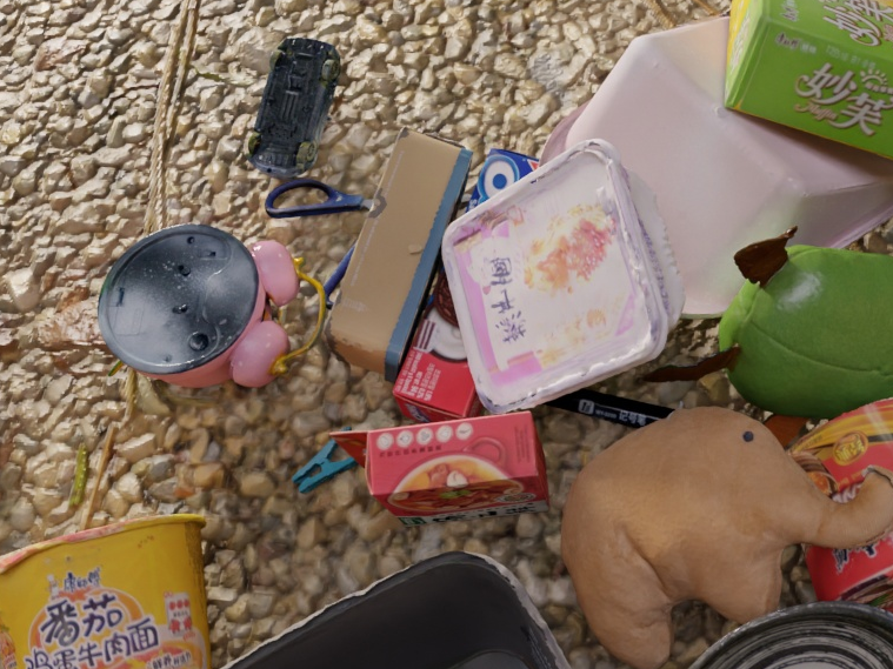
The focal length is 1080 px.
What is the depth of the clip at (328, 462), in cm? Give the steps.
Edge pixels: (297, 489), (351, 456)
True size across the view ~ 4.5 cm
Size in pixels = sqrt((351 - 297)**2 + (489 - 456)**2) = 63 px
Distance = focal length * true size / size in pixels = 1080 * 4.5 / 63 = 77.1 cm
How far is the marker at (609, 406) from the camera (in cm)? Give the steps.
Edge pixels: (545, 403), (673, 410)
True size across the view ~ 9.1 cm
Size in pixels = sqrt((673 - 545)**2 + (410 - 403)**2) = 128 px
Distance = focal length * true size / size in pixels = 1080 * 9.1 / 128 = 76.8 cm
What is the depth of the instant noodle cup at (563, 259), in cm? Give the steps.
Edge pixels: (456, 316), (666, 235)
True size across the view ~ 14.4 cm
Size in pixels = sqrt((666 - 456)**2 + (316 - 235)**2) = 225 px
Distance = focal length * true size / size in pixels = 1080 * 14.4 / 225 = 69.1 cm
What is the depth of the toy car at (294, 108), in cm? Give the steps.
Edge pixels: (313, 38), (274, 176)
True size across the view ~ 11.6 cm
Size in pixels = sqrt((313 - 274)**2 + (176 - 38)**2) = 143 px
Distance = focal length * true size / size in pixels = 1080 * 11.6 / 143 = 87.6 cm
